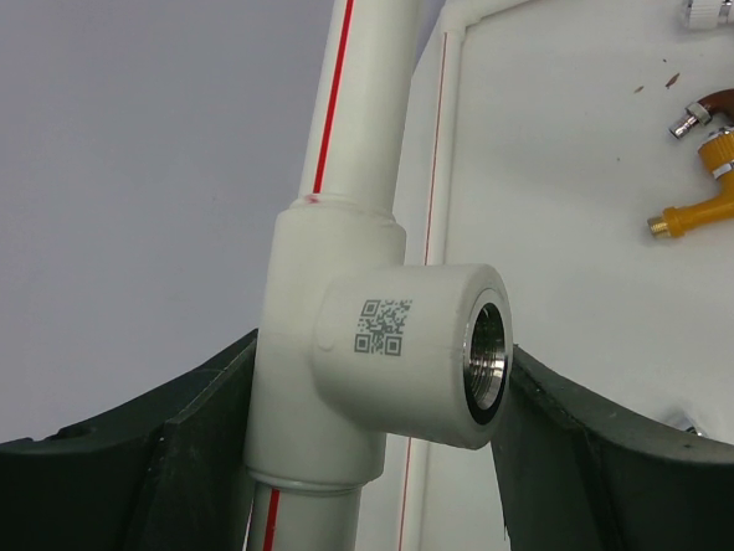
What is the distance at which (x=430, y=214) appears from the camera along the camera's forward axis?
0.551 metres

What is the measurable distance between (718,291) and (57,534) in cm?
45.7

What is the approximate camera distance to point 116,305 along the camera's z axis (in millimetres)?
487

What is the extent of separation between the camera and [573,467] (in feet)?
0.248

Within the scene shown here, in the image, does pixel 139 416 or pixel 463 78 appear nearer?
pixel 139 416

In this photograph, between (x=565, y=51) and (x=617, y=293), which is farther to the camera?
(x=565, y=51)

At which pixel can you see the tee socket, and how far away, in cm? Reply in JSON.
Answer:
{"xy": [404, 358], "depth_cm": 9.0}

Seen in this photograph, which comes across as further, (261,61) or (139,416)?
(261,61)

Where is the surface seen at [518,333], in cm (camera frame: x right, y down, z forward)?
(14.9, 5.7, 47.3)

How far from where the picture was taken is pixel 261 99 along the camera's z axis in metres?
0.524

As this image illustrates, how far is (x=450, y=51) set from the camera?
597 mm

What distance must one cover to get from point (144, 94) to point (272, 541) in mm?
445

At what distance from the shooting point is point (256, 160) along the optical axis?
1.785ft

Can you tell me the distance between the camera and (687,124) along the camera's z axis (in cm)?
42.0

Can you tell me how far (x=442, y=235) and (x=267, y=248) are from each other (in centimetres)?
21.1

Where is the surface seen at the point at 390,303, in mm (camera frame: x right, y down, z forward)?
(5, 6, 96)

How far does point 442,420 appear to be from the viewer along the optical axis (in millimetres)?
89
